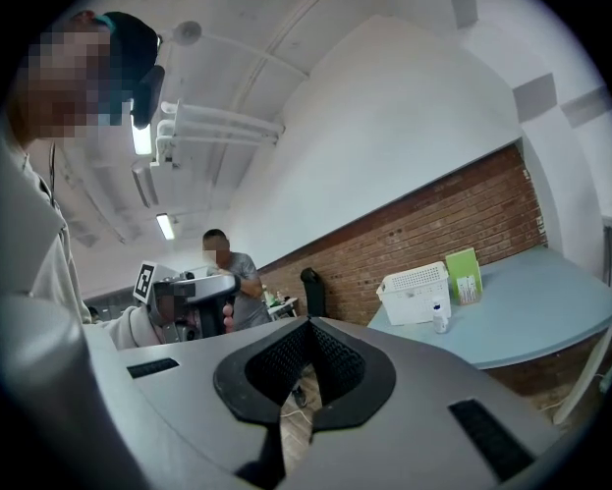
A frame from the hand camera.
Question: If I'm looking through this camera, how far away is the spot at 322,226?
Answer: about 1395 mm

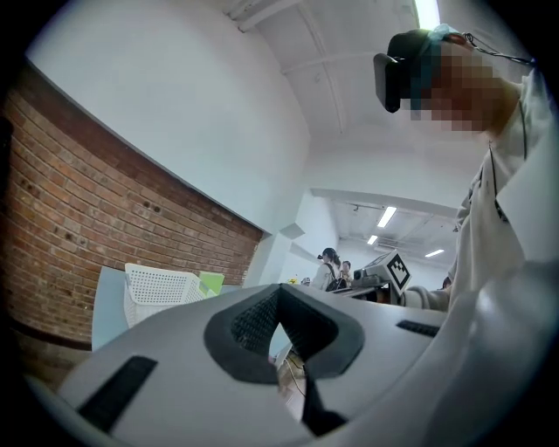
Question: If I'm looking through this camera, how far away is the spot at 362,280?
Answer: about 221 mm

